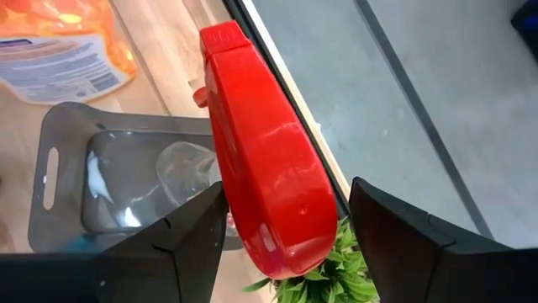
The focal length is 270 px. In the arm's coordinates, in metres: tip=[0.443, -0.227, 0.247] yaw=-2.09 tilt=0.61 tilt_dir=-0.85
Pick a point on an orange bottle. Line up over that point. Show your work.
Orange bottle: at (68, 62)
Going straight down, the gripper lands at: (293, 196)
Offset right in the image: about -0.160 m
Offset up in the image: about 0.121 m
Image right, in the arm's axes = (cos(yaw), sin(yaw)) = (cos(-2.09), sin(-2.09)) = (-0.496, -0.868)
Image up, in the arm's axes = (-sin(yaw), cos(yaw)) = (0.868, -0.496)
Move = offset right * image right + offset up * image up = -0.160 * (-0.496, -0.868) + 0.121 * (0.868, -0.496) = (0.184, 0.079) m
Target = tip + move = (0.443, -0.227) + (0.184, 0.079) = (0.627, -0.148) m
Distance to move = sqrt(0.184^2 + 0.079^2) = 0.200 m
Lined up before moving (within 0.02 m)? 0.200 >= 0.02, so no
